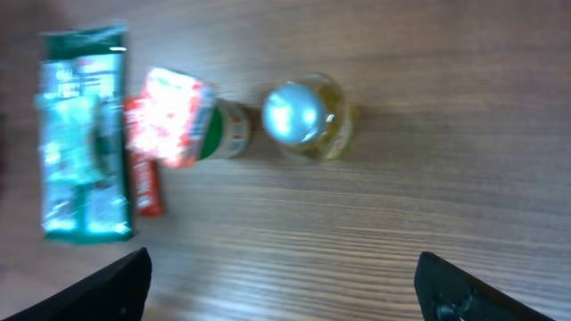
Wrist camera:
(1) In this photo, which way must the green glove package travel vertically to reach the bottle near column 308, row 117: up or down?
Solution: up
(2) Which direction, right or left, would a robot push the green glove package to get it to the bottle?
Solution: right
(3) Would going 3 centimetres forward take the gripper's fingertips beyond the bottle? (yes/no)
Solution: no
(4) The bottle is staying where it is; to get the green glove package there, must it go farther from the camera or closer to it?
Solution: closer
